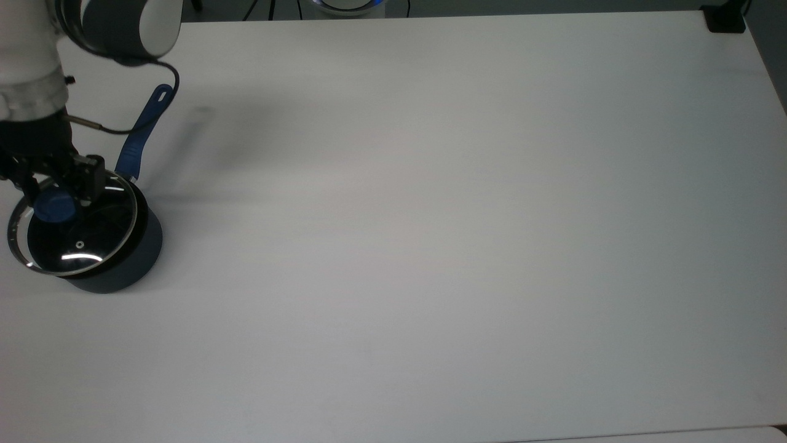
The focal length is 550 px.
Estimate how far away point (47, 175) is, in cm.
67.6
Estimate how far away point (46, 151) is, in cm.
62.6
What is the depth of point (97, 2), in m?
0.54
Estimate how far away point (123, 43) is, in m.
0.56
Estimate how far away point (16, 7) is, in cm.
50.8
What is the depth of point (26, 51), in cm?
53.9
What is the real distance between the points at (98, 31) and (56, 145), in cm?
16.1
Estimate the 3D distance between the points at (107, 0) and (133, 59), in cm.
6.1
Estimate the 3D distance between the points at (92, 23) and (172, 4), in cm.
8.0
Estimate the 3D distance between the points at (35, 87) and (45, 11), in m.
0.08
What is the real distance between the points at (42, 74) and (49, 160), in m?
0.13
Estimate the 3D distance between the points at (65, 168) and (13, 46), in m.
0.18
